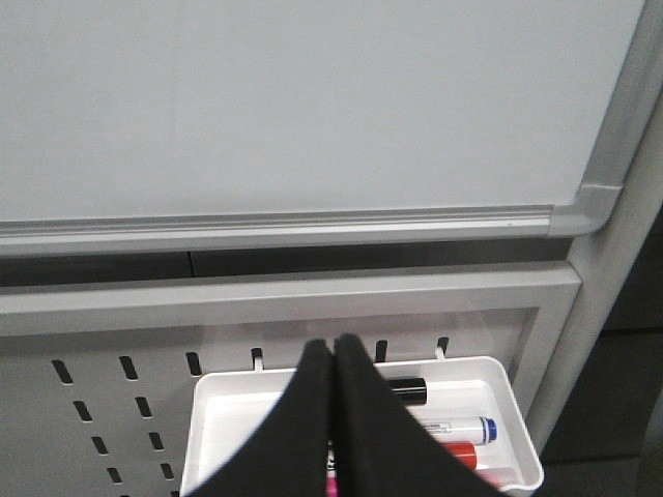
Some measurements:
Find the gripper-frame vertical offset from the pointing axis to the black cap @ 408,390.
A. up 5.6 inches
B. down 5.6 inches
B
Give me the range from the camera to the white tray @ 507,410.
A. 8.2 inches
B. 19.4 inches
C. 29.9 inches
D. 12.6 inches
D
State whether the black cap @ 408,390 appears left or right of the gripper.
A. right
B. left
A
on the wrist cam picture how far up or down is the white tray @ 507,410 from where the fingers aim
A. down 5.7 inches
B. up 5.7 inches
A
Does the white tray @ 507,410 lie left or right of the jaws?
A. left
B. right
B
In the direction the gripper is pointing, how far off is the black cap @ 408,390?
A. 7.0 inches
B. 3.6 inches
A
